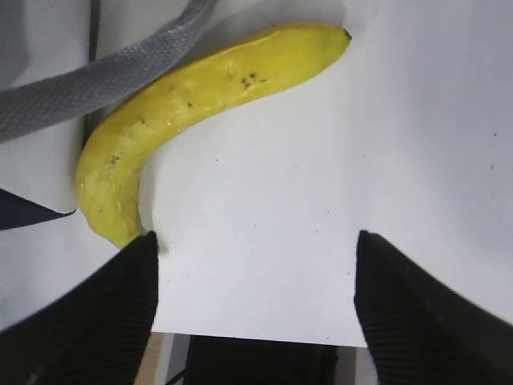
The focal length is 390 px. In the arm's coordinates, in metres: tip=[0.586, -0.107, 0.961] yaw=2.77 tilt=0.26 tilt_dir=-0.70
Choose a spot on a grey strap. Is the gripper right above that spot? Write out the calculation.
Grey strap: at (34, 106)
Spot straight below the gripper: (306, 139)
Gap right in the picture ≈ -0.094 m
Gap up in the picture ≈ 0.038 m
Picture right, in the arm's axes = (cos(yaw), sin(yaw)) = (cos(2.77), sin(2.77)) = (-0.932, 0.363)
Picture up, in the arm's axes = (-sin(yaw), cos(yaw)) = (-0.363, -0.932)
Move = gap right · picture right + gap up · picture up = -0.094 · (-0.932, 0.363) + 0.038 · (-0.363, -0.932) = (0.074, -0.070) m
Goal = tip + move = (0.586, -0.107) + (0.074, -0.070) = (0.660, -0.177) m
Distance to move = √(0.074² + (-0.070)²) = 0.102 m
Lined up (within 0.02 m)? 0.102 ≥ 0.02, so no
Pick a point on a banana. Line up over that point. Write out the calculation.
Banana: at (269, 63)
Spot straight below the gripper: (306, 139)
Gap right in the picture ≈ -0.018 m
Gap up in the picture ≈ 0.051 m
Picture right, in the arm's axes = (cos(yaw), sin(yaw)) = (cos(2.77), sin(2.77)) = (-0.932, 0.363)
Picture up, in the arm's axes = (-sin(yaw), cos(yaw)) = (-0.363, -0.932)
Move = gap right · picture right + gap up · picture up = -0.018 · (-0.932, 0.363) + 0.051 · (-0.363, -0.932) = (-0.002, -0.054) m
Goal = tip + move = (0.586, -0.107) + (-0.002, -0.054) = (0.584, -0.161) m
Distance to move = √((-0.002)² + (-0.054)²) = 0.054 m
Lined up before the move (within 0.02 m)? 0.054 ≥ 0.02, so no
